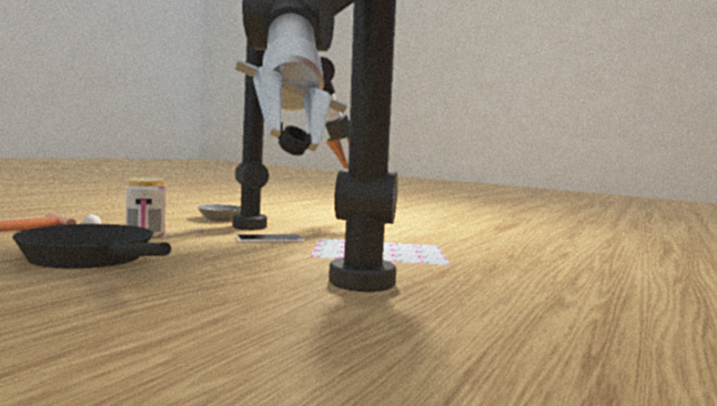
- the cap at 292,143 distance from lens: 17.0 in
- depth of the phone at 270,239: 48.8 in
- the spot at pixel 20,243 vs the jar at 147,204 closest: the spot at pixel 20,243
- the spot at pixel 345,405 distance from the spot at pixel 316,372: 2.9 in
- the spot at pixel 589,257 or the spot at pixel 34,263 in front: the spot at pixel 34,263
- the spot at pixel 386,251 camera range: 47.9 in
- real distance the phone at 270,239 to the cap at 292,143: 32.8 in
